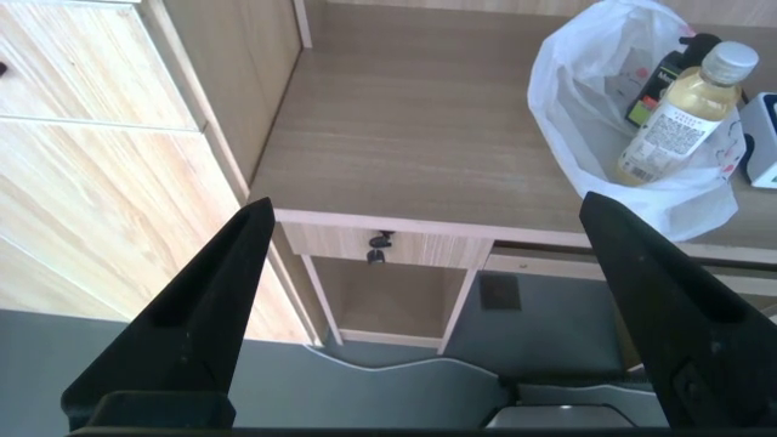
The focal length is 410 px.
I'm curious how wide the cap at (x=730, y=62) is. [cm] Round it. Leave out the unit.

4

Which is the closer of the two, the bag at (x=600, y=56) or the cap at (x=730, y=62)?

cap

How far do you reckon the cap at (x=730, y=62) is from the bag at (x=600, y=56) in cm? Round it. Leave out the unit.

24

